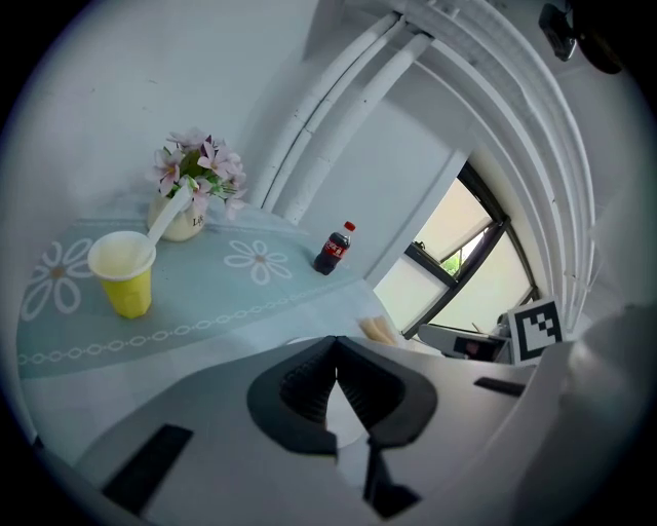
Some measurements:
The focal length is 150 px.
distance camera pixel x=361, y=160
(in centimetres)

71.6 cm, roughly.

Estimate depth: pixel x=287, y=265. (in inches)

14.9 in, roughly.

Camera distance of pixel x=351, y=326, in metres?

Pixel x=351, y=326 sits about 0.323 m away.

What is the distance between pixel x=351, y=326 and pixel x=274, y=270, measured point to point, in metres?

Approximately 0.208 m.

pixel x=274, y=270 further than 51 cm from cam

No

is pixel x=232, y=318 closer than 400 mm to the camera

Yes

